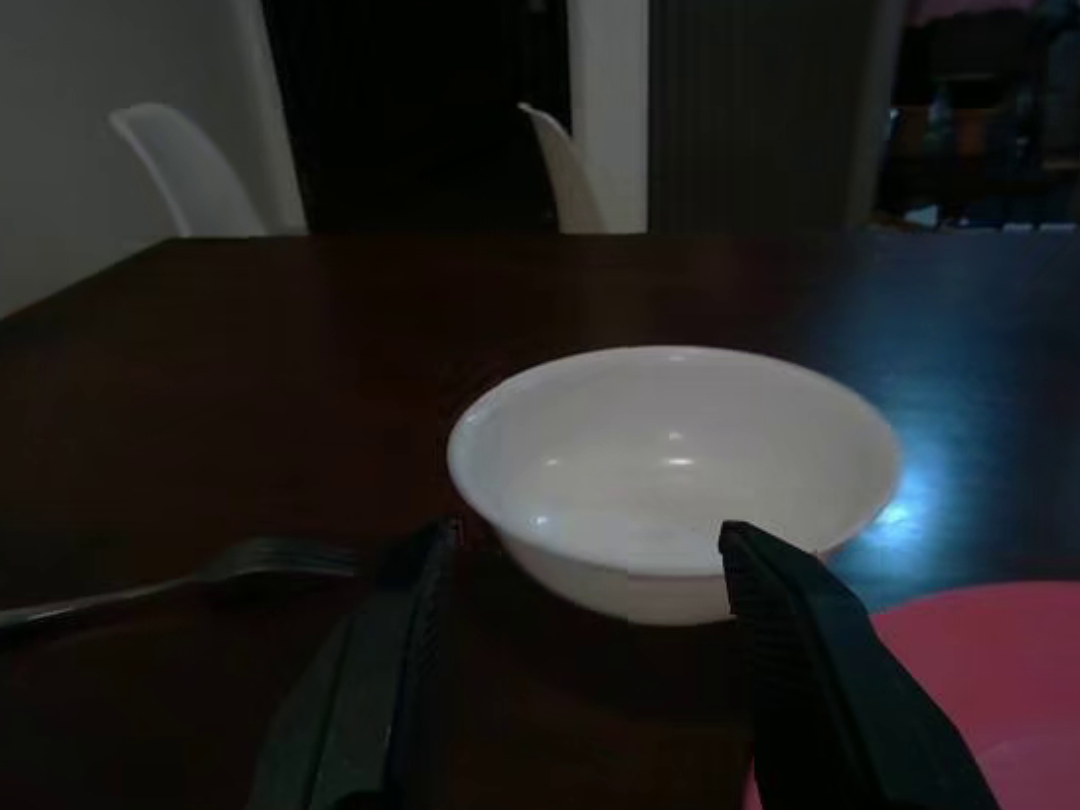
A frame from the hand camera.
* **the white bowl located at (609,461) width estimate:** 128 mm.
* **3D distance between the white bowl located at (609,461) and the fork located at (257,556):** 138 mm.
